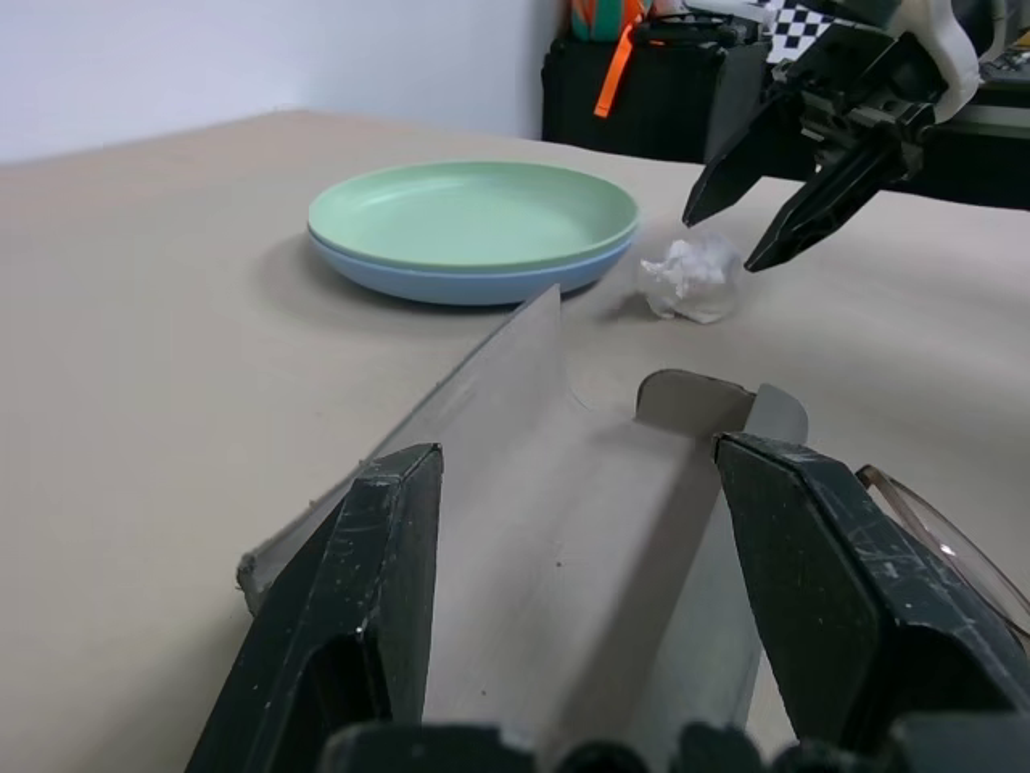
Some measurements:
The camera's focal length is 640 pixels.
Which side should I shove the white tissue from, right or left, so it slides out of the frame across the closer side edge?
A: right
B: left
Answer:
B
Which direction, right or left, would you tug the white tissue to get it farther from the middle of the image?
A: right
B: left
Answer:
A
